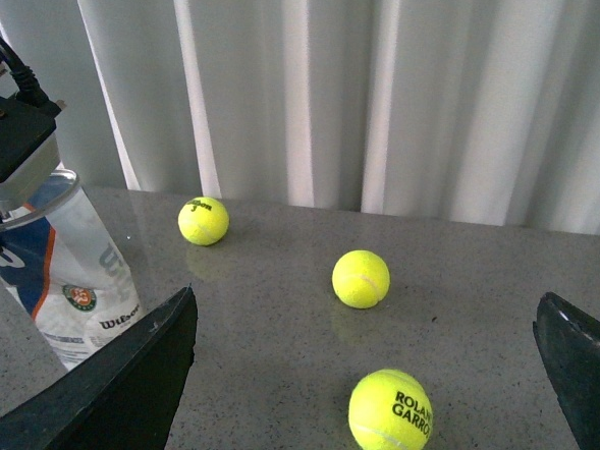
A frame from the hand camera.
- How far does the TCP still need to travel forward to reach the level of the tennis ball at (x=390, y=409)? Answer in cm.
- 11.0 centimetres
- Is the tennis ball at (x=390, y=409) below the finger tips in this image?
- Yes
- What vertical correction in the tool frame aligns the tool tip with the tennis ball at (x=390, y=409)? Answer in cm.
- 20.9 centimetres down
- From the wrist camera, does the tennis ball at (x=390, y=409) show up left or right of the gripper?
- Right
